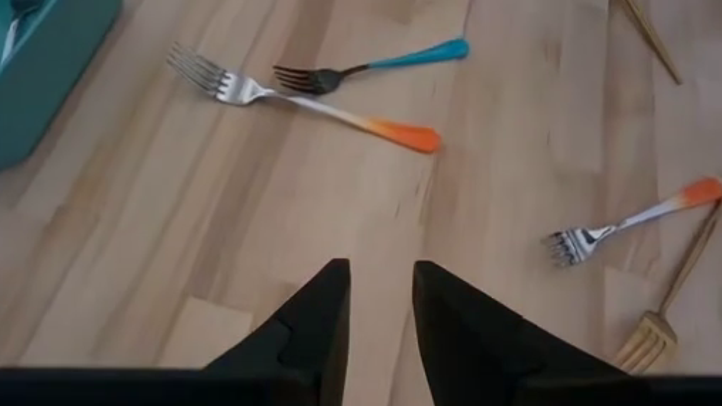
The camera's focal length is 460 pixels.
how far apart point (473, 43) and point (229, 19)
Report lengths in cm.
21 cm or so.

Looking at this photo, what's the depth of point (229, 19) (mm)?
Estimated at 363 mm.

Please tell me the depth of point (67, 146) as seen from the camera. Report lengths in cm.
About 30 cm from the camera.

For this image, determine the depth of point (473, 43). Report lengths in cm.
Its depth is about 40 cm.

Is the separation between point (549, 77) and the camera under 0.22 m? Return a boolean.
False

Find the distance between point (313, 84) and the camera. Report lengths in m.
Approximately 0.35 m.

